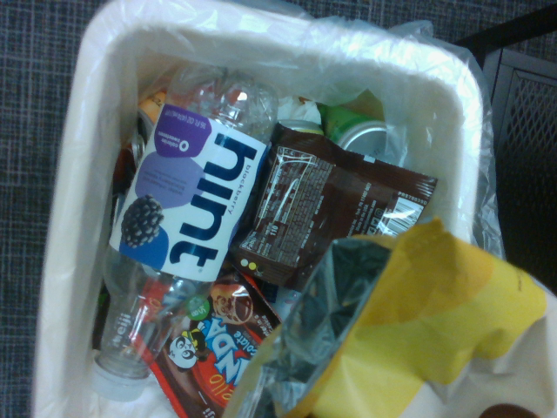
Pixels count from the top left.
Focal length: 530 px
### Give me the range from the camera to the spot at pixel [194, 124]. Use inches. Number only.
11.2

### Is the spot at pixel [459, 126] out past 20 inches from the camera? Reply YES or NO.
NO.

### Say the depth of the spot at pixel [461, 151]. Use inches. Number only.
11.7

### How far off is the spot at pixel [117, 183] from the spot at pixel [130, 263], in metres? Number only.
0.050

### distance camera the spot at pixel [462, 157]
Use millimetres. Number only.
297

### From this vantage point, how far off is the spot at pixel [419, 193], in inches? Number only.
12.3

